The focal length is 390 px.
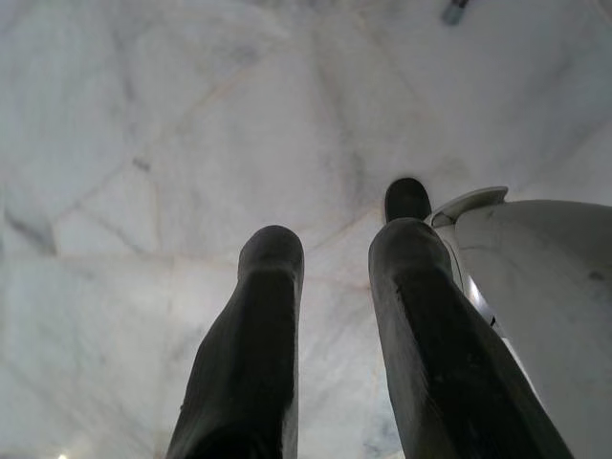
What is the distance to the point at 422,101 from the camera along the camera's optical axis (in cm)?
58.2

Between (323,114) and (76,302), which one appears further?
(76,302)

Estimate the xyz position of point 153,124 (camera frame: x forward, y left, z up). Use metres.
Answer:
(0.632, 0.252, 0.168)

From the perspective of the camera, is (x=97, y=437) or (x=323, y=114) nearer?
(x=323, y=114)

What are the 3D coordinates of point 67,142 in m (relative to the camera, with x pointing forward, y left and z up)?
(0.652, 0.404, 0.145)

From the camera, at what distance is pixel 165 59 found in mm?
618

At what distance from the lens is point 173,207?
643mm

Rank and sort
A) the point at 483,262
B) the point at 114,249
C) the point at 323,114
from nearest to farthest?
the point at 483,262, the point at 323,114, the point at 114,249

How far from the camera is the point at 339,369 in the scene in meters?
0.637

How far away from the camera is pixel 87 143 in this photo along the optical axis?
0.648m

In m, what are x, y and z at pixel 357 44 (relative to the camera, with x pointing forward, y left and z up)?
(0.585, -0.071, 0.275)

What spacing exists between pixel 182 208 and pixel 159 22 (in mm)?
295

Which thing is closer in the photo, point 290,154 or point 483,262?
point 483,262

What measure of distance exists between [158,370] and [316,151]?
18.15 inches

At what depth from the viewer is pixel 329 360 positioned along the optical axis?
2.093ft

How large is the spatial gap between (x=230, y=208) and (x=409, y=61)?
353mm

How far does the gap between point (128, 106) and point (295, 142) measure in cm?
28.0

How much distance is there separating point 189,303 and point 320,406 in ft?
0.909

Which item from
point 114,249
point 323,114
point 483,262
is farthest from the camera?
point 114,249

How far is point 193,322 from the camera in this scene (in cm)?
66.0

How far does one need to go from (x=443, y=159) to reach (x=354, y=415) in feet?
1.420

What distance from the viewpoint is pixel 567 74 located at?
22.13 inches

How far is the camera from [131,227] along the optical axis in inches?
25.78
